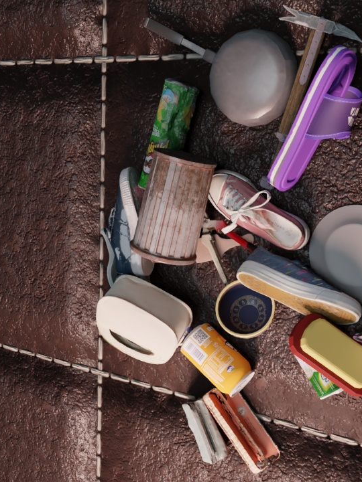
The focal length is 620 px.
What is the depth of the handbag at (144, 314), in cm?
127.9
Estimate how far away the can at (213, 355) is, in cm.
122.3
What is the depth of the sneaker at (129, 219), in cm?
127.7
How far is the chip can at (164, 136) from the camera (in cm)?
122.1
